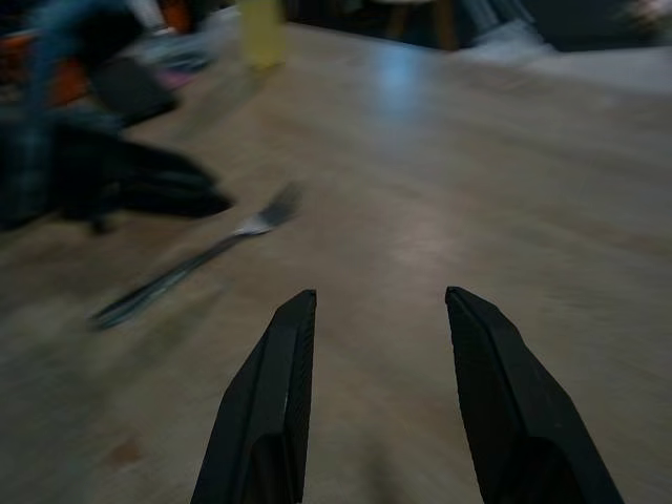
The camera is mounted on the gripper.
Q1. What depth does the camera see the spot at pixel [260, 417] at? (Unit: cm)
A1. 6.8 centimetres.

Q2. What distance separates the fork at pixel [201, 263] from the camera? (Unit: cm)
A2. 28.7 centimetres.

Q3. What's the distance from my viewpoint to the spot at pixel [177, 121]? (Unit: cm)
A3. 43.2 centimetres.

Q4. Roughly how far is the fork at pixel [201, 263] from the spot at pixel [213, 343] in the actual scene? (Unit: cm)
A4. 6.6 centimetres.

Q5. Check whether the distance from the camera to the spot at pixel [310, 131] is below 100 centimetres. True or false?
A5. True.

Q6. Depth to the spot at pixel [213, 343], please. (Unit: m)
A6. 0.243 metres.

